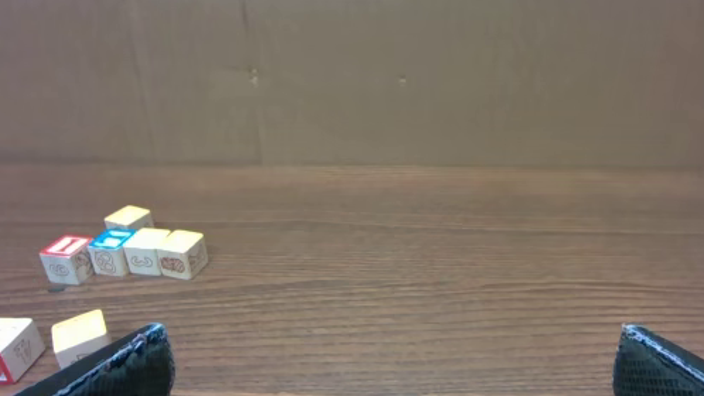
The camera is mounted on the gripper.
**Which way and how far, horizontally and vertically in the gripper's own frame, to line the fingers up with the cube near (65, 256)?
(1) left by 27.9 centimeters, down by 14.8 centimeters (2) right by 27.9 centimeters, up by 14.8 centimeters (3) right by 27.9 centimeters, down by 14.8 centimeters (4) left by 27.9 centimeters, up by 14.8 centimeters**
1

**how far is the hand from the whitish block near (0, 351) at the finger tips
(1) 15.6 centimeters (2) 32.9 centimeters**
2

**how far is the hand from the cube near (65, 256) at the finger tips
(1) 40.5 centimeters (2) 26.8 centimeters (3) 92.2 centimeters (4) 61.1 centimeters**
1

